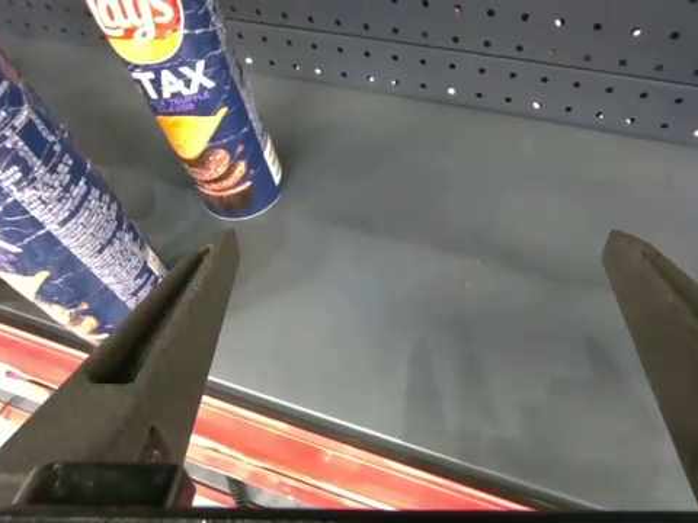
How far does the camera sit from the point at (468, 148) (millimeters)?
It's roughly 375 mm from the lens.
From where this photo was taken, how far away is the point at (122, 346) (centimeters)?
It's about 8.7 cm away.
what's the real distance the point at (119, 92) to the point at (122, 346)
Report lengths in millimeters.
~458 mm
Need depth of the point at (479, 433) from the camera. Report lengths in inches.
The camera is 10.0 in from the point at (479, 433).
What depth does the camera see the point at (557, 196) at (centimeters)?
34.2 cm, roughly.
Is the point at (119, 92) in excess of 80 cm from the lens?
no
